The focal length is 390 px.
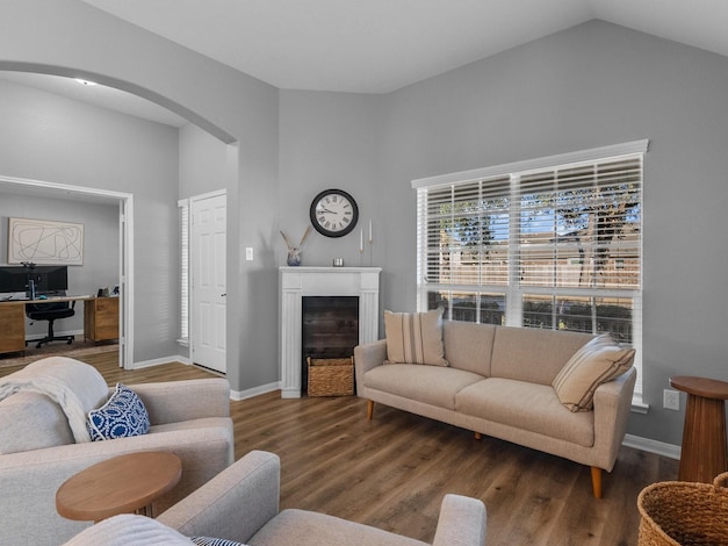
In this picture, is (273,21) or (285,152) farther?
(285,152)

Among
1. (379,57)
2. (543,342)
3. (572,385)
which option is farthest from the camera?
(379,57)

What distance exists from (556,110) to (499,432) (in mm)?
2494

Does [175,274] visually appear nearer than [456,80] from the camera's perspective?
No

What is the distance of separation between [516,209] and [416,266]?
1.09m

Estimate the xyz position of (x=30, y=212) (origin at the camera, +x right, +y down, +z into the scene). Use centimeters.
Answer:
(-553, -101, 650)

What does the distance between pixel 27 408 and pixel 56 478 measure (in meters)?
0.30

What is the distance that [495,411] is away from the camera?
2536 mm

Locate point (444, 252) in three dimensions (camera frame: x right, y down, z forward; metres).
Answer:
(0.79, -0.20, 3.86)

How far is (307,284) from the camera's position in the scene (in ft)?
13.0

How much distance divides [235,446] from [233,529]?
5.89 ft

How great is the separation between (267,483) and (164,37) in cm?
352

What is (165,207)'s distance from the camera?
5260mm

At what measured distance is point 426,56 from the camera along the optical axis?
3522 millimetres

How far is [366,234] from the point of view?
4263 mm

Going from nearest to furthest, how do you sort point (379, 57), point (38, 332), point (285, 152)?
point (379, 57) < point (285, 152) < point (38, 332)

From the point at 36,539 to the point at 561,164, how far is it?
147 inches

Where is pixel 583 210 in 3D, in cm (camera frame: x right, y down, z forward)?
(170, -48, 305)

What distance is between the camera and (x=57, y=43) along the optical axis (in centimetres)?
264

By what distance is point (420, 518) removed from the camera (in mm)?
1990

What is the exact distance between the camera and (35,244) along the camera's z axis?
257 inches

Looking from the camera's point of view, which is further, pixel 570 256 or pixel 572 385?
pixel 570 256

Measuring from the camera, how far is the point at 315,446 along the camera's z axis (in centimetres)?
281
